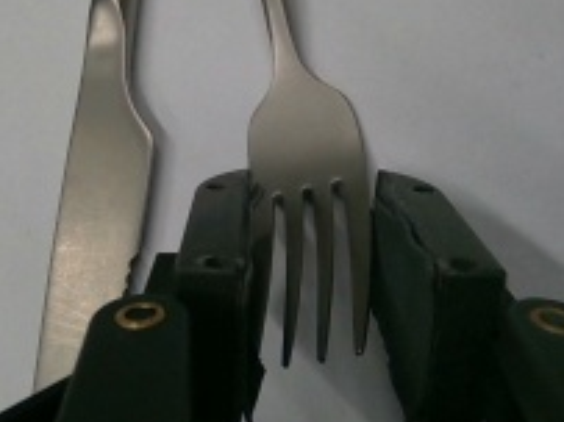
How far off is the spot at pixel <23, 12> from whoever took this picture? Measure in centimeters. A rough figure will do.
The spot at pixel <23, 12> sits about 15 cm away.
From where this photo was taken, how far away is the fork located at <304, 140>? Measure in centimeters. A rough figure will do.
About 12 cm from the camera.
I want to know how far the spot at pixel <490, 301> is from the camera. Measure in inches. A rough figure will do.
About 3 in.
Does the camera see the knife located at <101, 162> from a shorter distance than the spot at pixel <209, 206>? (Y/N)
N.
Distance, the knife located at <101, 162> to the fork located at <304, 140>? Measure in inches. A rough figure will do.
The distance is about 2 in.
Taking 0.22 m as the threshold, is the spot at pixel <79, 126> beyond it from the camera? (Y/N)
N.
